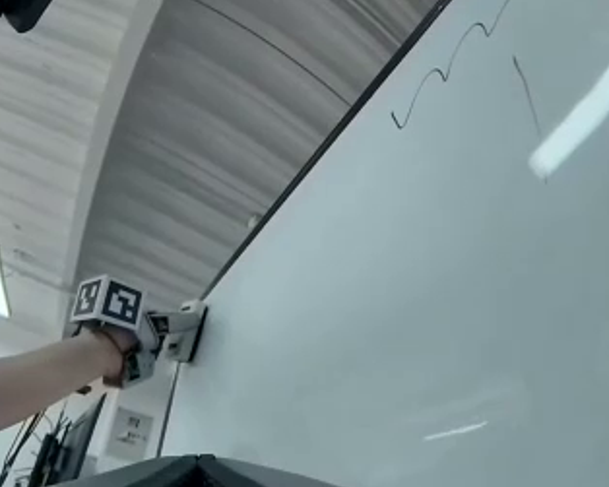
which is nearer, point (379, 292) or point (191, 472)
Answer:
Point (191, 472).
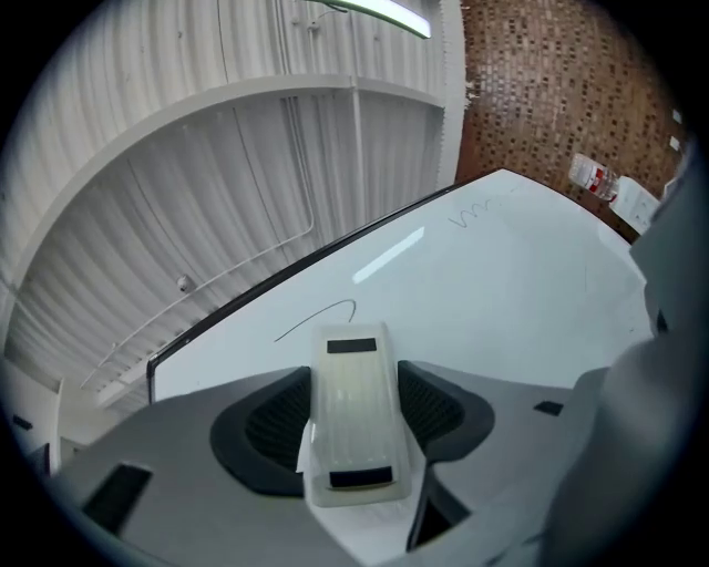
which is nearer, point (273, 347) or point (289, 371)
Answer:
Point (289, 371).
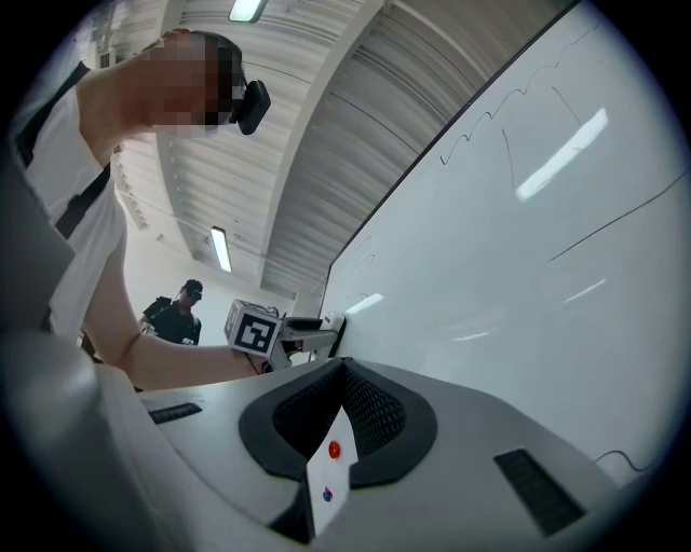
which is nearer, point (362, 159) or point (366, 190)
Answer:
Point (362, 159).
